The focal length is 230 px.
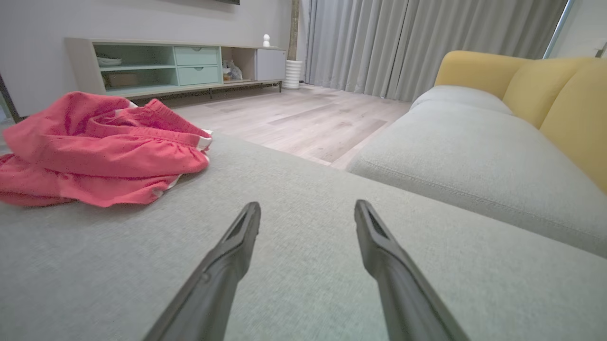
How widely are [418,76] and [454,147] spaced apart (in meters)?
3.061

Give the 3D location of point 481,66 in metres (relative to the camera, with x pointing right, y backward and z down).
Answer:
(1.599, -2.047, -1.113)

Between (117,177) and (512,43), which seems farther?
(512,43)

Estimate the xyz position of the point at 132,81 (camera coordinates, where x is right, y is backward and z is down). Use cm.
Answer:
(-137.6, -183.6, -87.3)

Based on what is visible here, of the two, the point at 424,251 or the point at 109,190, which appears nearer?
the point at 424,251

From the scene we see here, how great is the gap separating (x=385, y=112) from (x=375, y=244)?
2742 millimetres

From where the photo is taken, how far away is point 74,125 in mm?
258

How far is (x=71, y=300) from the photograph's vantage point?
0.160 metres

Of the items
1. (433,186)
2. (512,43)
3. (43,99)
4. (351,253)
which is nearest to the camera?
(351,253)

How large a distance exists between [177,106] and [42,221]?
6.906ft

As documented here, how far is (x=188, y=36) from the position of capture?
84.16 inches

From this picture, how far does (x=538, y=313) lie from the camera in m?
0.170

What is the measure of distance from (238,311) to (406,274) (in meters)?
0.131

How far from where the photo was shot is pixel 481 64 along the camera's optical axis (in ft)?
6.691

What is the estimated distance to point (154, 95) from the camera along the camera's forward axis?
6.594 feet

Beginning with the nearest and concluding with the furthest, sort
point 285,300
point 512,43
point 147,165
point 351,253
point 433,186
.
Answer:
point 285,300
point 351,253
point 147,165
point 433,186
point 512,43

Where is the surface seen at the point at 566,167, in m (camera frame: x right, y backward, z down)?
(0.660, -0.554, -0.055)

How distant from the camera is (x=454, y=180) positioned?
461 millimetres

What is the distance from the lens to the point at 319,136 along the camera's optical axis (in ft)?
5.451

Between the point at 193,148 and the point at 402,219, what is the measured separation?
0.908 ft

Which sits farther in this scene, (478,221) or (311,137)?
(311,137)

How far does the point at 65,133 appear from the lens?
0.248 metres

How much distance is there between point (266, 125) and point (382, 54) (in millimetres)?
2354
